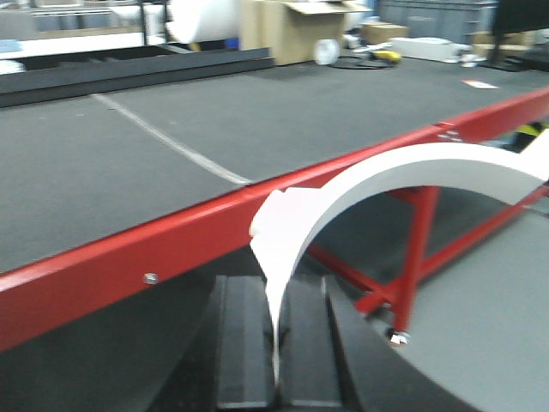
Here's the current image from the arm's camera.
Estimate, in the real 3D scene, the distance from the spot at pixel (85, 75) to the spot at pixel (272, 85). The Euclidean distance from the spot at pixel (85, 75) to the spot at pixel (272, 85) measures 0.54 metres.
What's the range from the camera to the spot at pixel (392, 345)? Relative to the camera, the spot at pixel (392, 345) sits at a depth of 1.81 metres.
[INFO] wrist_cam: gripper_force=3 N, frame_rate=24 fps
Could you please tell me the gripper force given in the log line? The gripper force in the log line is 3 N.
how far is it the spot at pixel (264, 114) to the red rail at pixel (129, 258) The 3D distance between the spot at pixel (264, 114) and the red rail at pixel (129, 258) comes to 0.54 metres.
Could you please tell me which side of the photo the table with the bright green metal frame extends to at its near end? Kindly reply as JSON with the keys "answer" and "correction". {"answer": "left", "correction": "The table's metal frame is red, not bright green."}
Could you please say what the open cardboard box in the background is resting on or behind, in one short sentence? The cardboard box is at the far side of the dark tabletop.
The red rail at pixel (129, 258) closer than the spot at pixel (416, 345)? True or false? true
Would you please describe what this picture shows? A gripper's dark fingers are at a curved white strip in front of a dark-topped table with a metal frame, with boxes and other items in the background.
